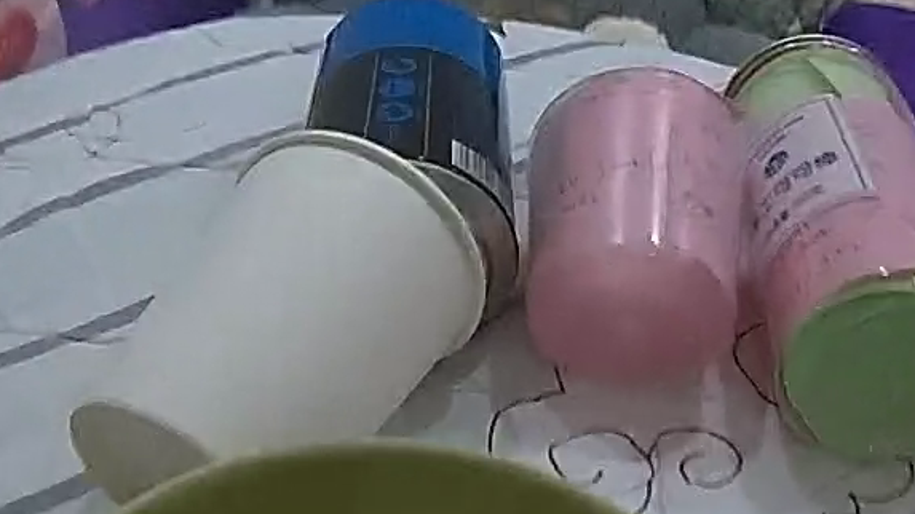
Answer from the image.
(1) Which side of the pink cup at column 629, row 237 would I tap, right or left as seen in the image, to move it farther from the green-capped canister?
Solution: Right
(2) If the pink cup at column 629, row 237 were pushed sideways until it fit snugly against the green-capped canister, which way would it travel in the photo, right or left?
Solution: Right
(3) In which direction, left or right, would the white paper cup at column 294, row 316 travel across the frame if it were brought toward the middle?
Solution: Right
